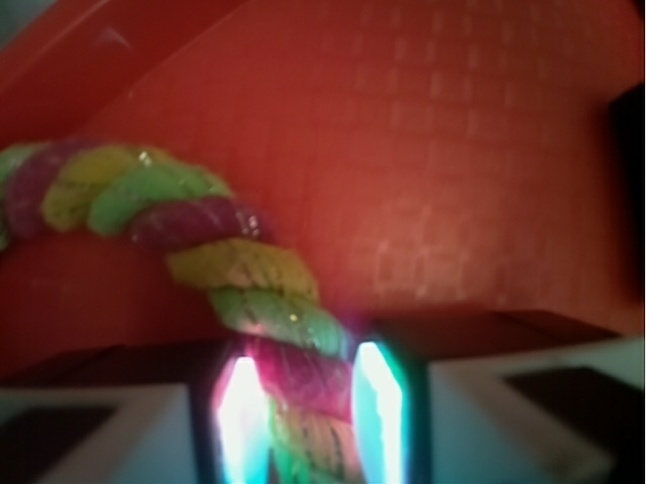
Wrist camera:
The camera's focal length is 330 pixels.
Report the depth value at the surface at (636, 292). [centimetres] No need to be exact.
7 cm
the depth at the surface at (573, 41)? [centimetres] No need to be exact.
8 cm
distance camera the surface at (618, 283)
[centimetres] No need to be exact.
7 cm
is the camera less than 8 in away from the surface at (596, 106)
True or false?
true
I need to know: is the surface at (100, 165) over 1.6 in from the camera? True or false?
true
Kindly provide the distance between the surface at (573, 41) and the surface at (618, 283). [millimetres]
65 mm
